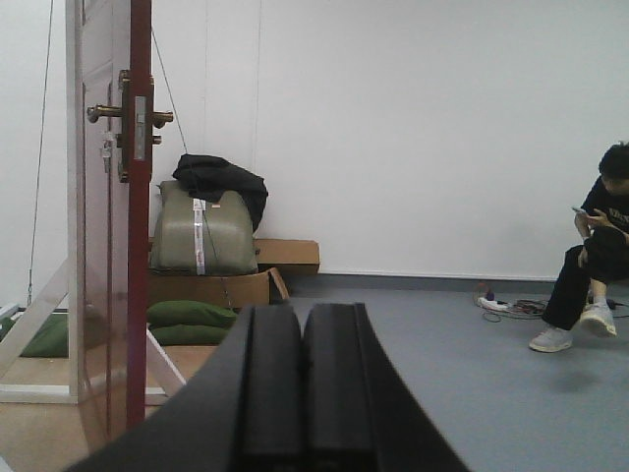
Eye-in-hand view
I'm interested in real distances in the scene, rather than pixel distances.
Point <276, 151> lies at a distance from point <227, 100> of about 0.46 metres.
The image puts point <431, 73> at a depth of 3.29 metres.
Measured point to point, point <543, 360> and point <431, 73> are 1.90 metres apart.
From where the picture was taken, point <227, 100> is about 3.22 metres away.
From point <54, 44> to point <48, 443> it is 2.22 metres.
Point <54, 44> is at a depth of 2.84 metres.
